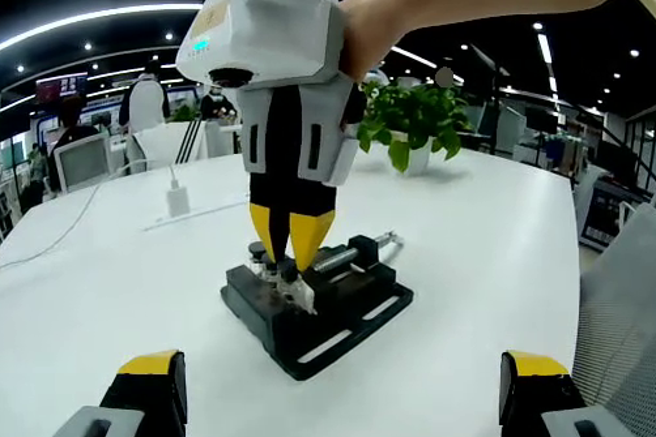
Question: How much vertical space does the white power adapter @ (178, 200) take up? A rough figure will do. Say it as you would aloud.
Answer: five centimetres

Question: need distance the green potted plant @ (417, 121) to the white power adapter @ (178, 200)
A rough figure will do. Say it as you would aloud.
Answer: sixty-one centimetres

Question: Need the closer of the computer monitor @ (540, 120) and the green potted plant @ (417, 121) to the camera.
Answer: the green potted plant

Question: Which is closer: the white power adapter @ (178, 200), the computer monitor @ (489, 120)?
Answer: the white power adapter

